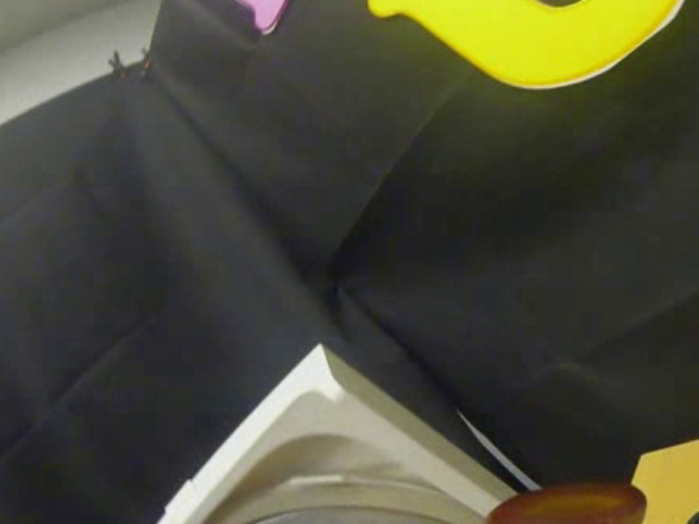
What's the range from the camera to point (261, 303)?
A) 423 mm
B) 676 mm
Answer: B) 676 mm
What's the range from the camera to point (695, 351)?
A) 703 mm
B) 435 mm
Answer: B) 435 mm
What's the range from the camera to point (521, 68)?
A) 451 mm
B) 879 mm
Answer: A) 451 mm
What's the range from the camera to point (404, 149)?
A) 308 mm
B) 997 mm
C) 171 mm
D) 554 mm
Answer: D) 554 mm
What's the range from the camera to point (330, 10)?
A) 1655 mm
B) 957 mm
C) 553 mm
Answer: C) 553 mm
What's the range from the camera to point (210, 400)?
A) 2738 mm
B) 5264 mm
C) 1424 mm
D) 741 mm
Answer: D) 741 mm
